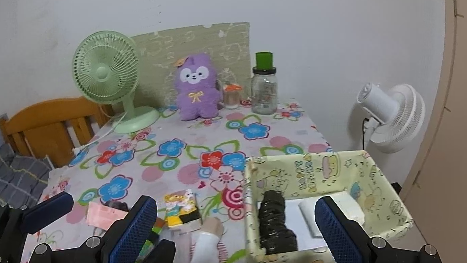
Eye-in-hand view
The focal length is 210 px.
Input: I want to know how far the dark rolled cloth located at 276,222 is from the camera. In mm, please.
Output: ~250 millimeters
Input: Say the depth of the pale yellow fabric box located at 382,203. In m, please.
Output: ~0.221 meters
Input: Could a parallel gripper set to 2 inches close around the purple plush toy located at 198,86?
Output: nope
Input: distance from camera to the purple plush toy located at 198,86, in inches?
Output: ~24.1 inches
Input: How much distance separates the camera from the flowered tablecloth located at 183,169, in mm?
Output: ~434 millimeters
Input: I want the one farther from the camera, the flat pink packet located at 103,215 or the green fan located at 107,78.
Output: the green fan
